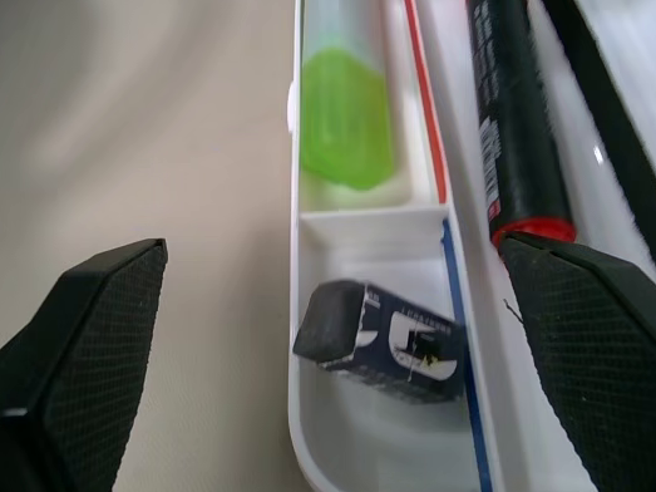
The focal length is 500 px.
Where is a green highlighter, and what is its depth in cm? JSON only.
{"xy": [346, 147], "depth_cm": 12.4}
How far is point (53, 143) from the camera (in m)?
0.171
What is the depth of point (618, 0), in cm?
13.1
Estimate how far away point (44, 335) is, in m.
0.063
